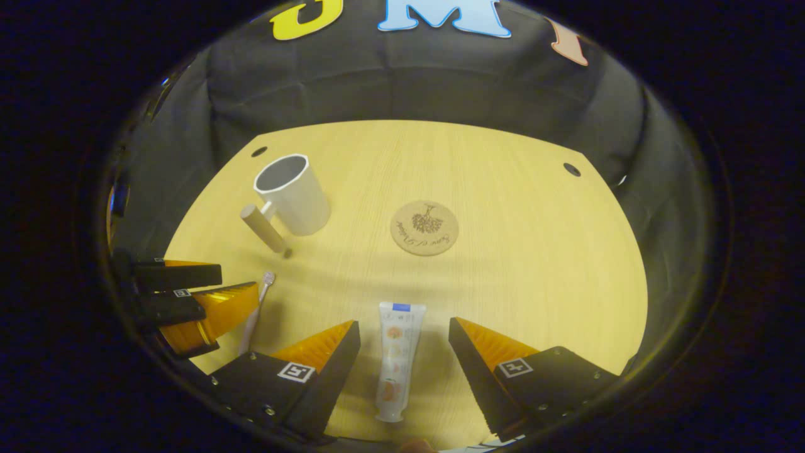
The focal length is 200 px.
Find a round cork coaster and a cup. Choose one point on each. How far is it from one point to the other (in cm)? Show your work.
Round cork coaster: at (423, 221), depth: about 28.6 cm
Cup: at (303, 211), depth: about 23.1 cm
Gap in the image plane: about 15.5 cm
Depth gap = 28.6 - 23.1 = 5.5 cm
Distance = sqrt(gap in the image plane^2 + depth gap^2) = sqrt(15.5^2 + 5.5^2) = 16.4 cm
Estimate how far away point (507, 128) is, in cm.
47.3
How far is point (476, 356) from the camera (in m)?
0.086
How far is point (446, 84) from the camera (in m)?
0.403
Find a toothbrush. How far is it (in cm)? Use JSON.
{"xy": [269, 275], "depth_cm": 22.5}
